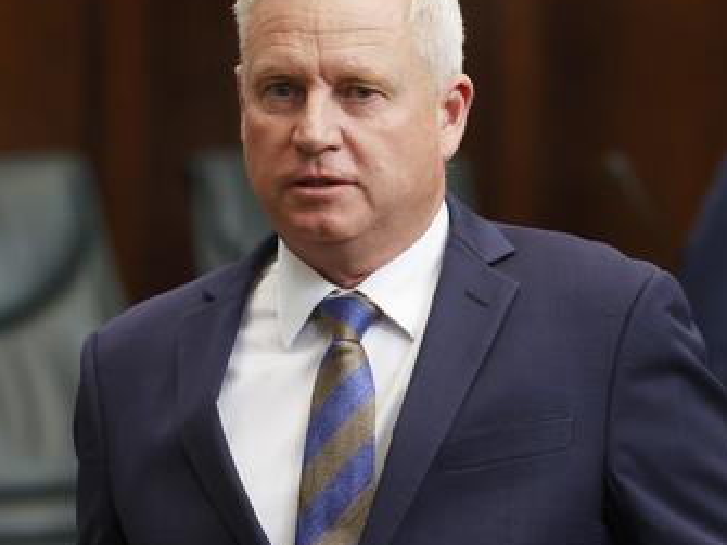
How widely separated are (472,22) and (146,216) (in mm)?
699

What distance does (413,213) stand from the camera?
11.9ft

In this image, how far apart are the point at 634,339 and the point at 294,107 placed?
0.93 ft

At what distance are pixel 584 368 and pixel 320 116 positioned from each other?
0.26 metres

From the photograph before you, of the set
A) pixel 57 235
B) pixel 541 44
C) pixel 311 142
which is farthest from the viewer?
pixel 541 44

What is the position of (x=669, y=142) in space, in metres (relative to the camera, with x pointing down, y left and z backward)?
(-0.24, -0.57, -9.71)

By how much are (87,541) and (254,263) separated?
25 centimetres

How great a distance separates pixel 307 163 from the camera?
352cm

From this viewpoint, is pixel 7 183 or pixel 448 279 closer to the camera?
pixel 448 279

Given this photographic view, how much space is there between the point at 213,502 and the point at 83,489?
244 millimetres

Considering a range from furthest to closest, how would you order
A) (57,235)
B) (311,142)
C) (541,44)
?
(541,44), (57,235), (311,142)

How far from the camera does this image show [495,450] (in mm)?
3530

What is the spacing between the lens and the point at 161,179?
9567 mm

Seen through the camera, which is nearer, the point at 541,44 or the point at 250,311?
the point at 250,311

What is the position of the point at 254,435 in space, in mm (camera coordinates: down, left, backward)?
(114, 76, -3627)

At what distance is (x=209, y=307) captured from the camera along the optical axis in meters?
3.76

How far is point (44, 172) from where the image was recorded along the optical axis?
8.25 metres

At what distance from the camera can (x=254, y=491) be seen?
3.59m

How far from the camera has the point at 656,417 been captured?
3.53 m

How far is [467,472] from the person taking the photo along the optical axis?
3517mm

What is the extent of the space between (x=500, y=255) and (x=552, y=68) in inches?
237

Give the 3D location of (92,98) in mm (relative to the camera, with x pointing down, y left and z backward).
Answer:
(-318, 497, -9482)

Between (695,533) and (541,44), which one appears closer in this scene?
(695,533)
